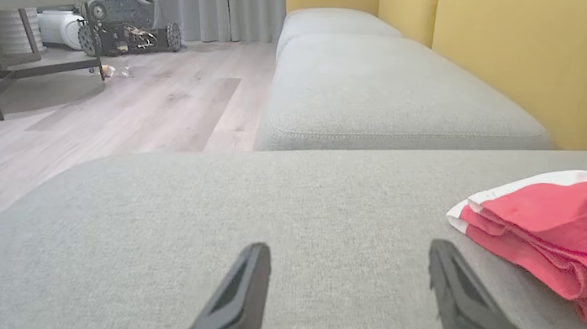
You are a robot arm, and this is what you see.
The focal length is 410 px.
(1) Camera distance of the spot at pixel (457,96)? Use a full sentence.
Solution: The scene depth at the spot at pixel (457,96) is 0.84 m.
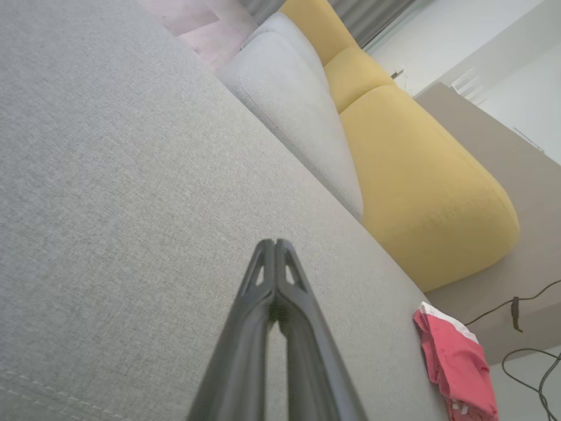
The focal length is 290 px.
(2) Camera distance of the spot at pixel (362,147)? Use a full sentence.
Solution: The scene depth at the spot at pixel (362,147) is 1.27 m.
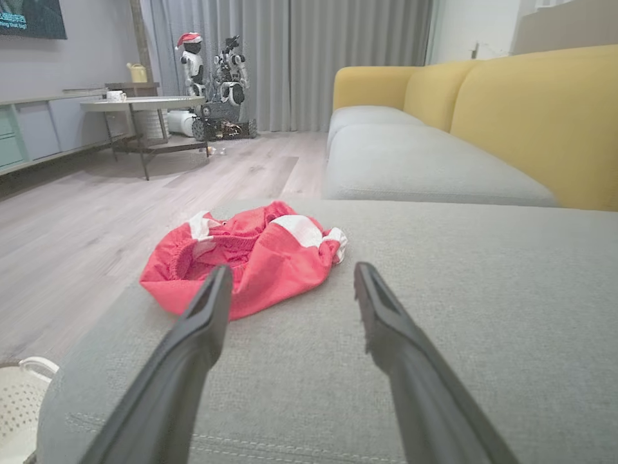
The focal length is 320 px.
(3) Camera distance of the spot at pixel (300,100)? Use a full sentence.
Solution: The scene depth at the spot at pixel (300,100) is 3.72 m.
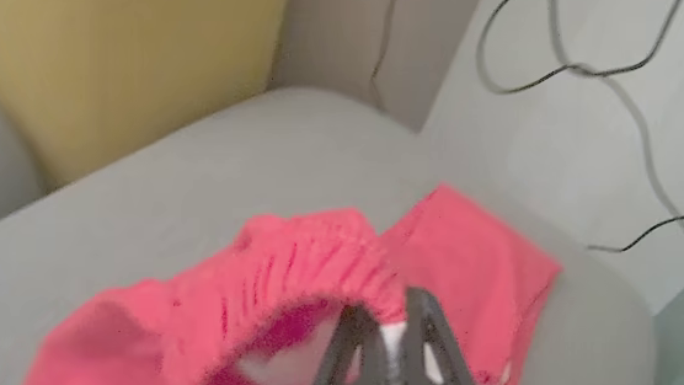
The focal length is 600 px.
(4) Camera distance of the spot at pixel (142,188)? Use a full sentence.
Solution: The scene depth at the spot at pixel (142,188) is 0.48 m.
